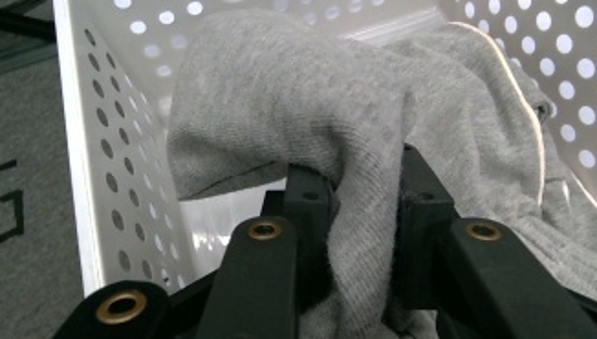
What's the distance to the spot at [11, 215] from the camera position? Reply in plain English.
Around 99.4 centimeters.
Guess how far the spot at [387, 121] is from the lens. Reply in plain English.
8.4 centimeters.
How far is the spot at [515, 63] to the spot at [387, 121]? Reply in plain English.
15.7 centimeters or so.
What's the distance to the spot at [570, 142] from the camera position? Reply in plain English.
Roughly 18.3 centimeters.
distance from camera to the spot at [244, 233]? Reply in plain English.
That's 7.4 centimeters.
